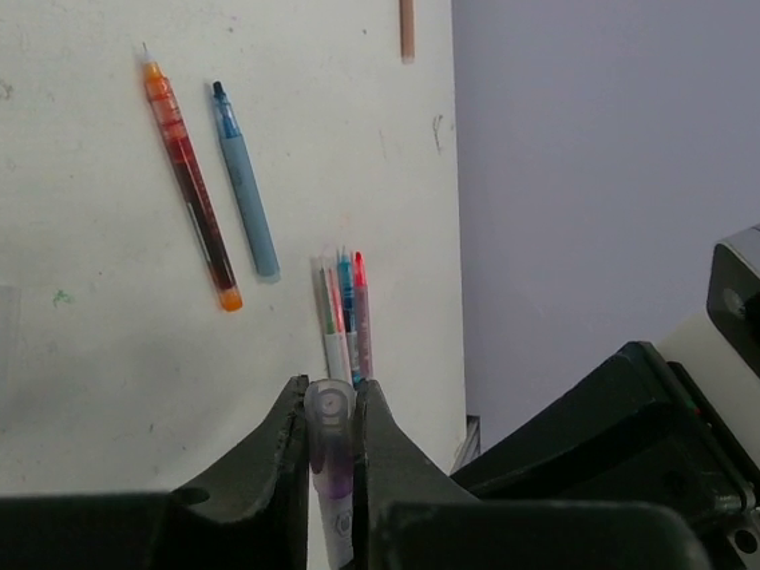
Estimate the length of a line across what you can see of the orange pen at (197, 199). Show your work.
Actual size ≈ 12.1 cm
Edges: (143, 46), (236, 310)
Size in the image = sqrt((236 - 143)^2 + (310 - 46)^2) = 280 px
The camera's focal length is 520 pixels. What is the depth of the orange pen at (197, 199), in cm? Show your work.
Depth = focal length * actual size / size in the image = 520 * 12.1 / 280 = 22.5 cm
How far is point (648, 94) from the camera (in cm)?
62.3
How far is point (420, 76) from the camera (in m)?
0.535
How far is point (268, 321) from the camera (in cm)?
29.7
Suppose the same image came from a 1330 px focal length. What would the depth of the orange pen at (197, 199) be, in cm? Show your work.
Depth = focal length * actual size / size in the image = 1330 * 12.1 / 280 = 57.5 cm
